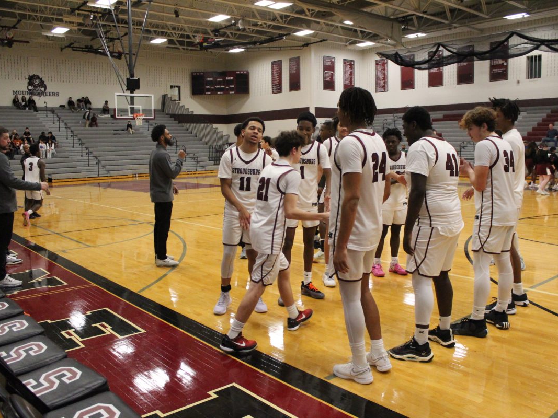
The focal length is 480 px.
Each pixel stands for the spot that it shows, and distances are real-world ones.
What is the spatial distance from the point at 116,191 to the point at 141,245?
9601 millimetres

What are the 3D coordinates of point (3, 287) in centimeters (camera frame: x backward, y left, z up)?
(-540, 307, -88)

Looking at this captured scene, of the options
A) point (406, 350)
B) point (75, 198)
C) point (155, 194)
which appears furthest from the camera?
point (75, 198)

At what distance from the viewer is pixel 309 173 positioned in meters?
5.05

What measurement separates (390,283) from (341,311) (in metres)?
1.11

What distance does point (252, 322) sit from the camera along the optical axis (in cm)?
438

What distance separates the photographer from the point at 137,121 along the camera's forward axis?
837 inches

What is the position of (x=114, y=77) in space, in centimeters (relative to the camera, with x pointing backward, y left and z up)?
(-2877, 978, 784)

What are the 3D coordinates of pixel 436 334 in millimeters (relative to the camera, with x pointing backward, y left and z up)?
(-3803, -1254, -1002)

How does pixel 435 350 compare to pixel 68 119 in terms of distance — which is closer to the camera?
pixel 435 350

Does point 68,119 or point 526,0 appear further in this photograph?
point 68,119

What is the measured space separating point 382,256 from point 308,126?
2.76m

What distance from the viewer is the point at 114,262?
6.68m

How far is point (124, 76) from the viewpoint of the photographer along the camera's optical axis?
2898cm

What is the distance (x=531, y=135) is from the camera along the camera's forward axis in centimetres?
1967

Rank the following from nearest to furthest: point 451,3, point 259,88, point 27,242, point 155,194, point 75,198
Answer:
point 155,194 < point 27,242 < point 75,198 < point 451,3 < point 259,88

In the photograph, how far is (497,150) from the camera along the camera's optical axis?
3.73 meters

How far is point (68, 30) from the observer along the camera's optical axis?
2360 centimetres

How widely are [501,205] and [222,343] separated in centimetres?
246

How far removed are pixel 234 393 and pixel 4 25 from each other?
85.4 feet

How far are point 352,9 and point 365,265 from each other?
17641 mm

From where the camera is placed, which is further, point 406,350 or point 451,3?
point 451,3

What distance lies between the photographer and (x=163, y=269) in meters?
6.27
